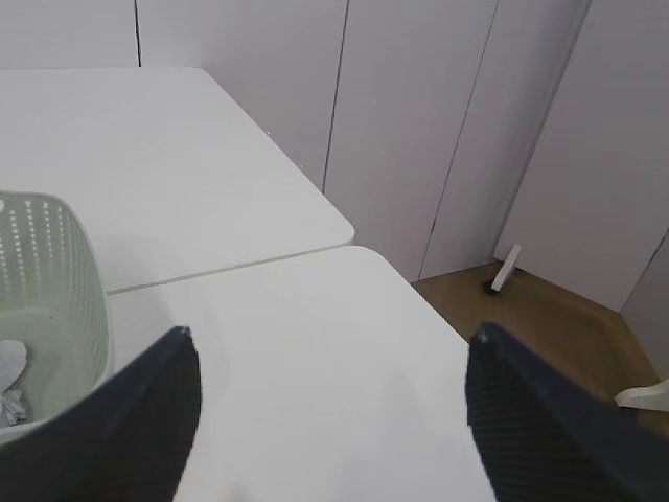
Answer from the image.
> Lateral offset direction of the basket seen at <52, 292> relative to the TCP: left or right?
left
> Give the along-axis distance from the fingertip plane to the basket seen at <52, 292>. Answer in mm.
243
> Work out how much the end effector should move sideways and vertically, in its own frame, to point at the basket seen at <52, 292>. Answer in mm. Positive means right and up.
-207, -131
